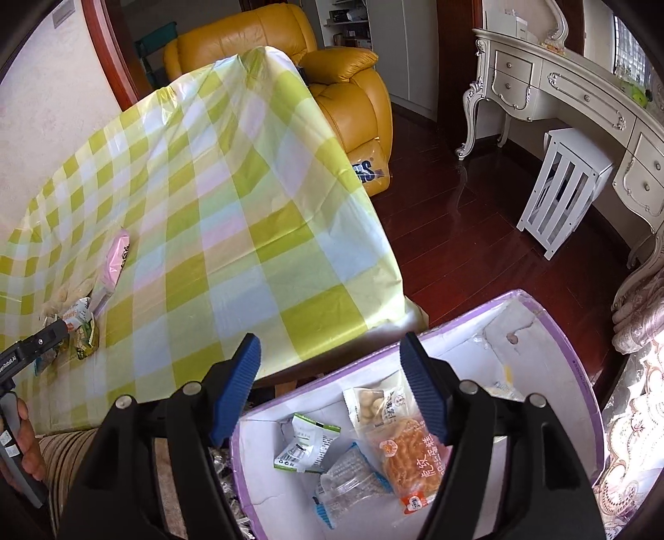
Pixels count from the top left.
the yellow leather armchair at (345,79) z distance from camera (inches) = 31.9
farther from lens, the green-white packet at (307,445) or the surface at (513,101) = surface at (513,101)
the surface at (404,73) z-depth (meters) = 1.438
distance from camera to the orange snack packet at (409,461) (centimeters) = 19.0
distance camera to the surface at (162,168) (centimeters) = 38.1
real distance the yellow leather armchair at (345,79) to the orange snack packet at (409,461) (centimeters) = 114.1
